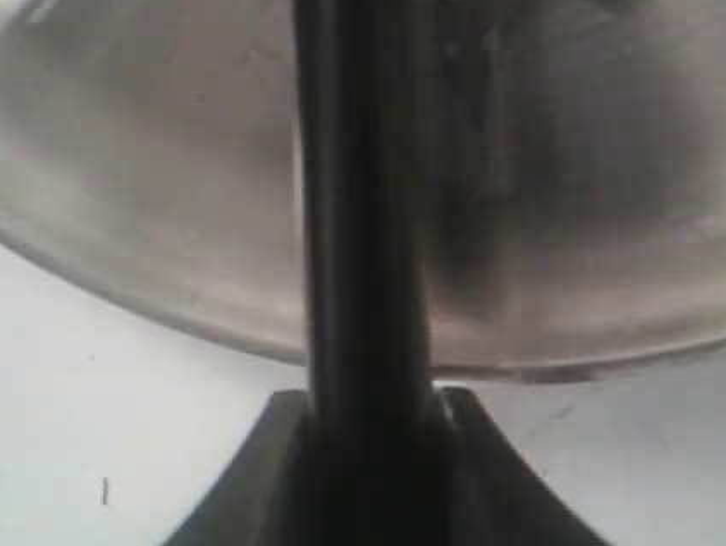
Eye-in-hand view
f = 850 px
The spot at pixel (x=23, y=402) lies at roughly 18.3 cm from the camera.
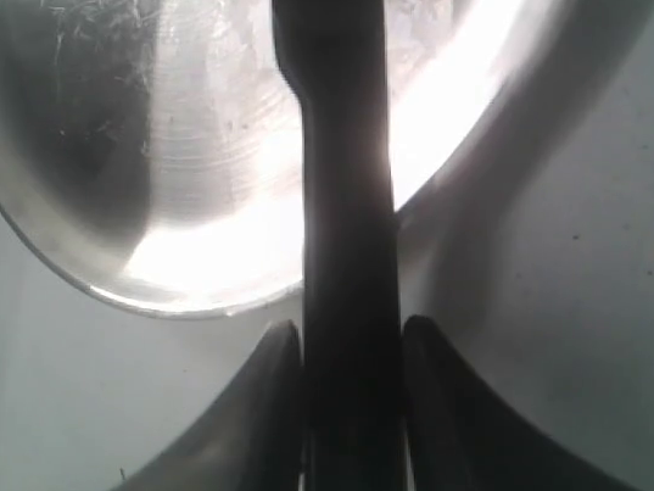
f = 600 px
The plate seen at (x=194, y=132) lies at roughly 18.4 cm from the camera.
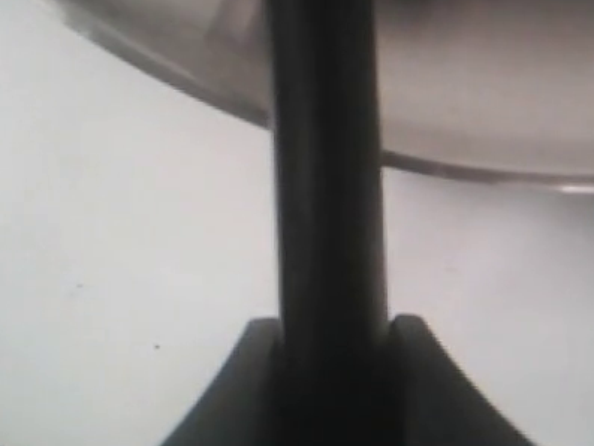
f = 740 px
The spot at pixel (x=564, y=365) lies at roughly 16.5 cm from the camera.
